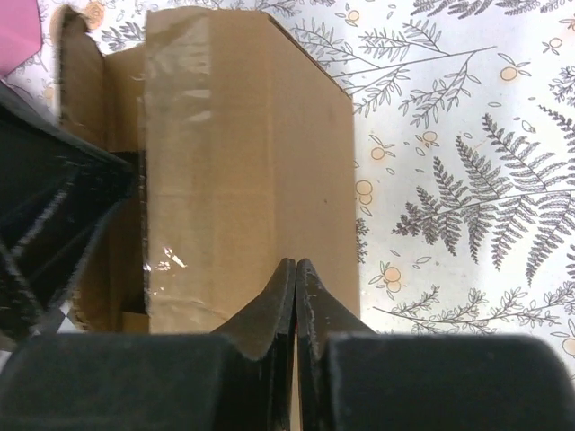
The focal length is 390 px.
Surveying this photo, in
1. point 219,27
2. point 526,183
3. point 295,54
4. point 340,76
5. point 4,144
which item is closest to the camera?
point 4,144

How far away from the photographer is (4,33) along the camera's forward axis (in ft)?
1.191

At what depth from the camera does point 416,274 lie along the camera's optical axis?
0.801 feet

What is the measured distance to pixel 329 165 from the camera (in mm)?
209

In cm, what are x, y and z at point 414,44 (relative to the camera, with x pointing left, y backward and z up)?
(-8.2, -24.8, 11.0)

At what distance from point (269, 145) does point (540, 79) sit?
0.576ft

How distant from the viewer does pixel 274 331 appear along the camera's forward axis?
8.0 cm

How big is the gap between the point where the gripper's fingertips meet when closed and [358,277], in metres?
0.118

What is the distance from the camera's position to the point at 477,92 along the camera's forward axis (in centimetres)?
23.2

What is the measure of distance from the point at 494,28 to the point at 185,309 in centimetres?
23.5

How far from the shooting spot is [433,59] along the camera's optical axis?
0.243 metres

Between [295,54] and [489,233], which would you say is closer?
[295,54]

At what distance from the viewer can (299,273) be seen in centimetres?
13.3

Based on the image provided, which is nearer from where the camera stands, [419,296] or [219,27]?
[219,27]

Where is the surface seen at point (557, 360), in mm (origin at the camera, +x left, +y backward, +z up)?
(-23, -32, -13)

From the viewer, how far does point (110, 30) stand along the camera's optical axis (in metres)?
0.358

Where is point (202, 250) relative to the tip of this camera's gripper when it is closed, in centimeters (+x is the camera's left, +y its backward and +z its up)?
(3.6, -0.1, 0.7)

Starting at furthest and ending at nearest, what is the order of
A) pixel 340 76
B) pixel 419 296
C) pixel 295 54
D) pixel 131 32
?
1. pixel 131 32
2. pixel 340 76
3. pixel 419 296
4. pixel 295 54

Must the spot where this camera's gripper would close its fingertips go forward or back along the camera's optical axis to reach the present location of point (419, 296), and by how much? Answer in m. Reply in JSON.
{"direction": "forward", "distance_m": 0.094}

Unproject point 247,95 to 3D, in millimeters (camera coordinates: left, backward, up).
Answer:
(15, -149, 46)

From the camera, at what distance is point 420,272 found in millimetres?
243

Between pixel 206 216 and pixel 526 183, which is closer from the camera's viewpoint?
pixel 206 216

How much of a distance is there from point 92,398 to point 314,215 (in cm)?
15.7

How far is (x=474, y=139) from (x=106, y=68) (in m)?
0.207

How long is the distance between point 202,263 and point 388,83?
7.02 inches

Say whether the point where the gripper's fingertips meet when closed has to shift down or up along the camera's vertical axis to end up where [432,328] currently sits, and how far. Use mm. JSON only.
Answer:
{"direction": "down", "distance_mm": 51}

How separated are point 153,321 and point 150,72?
0.324 ft
